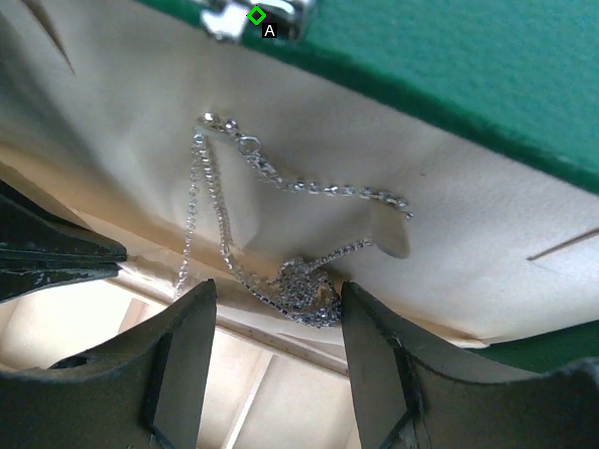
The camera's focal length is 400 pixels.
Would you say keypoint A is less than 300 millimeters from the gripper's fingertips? yes
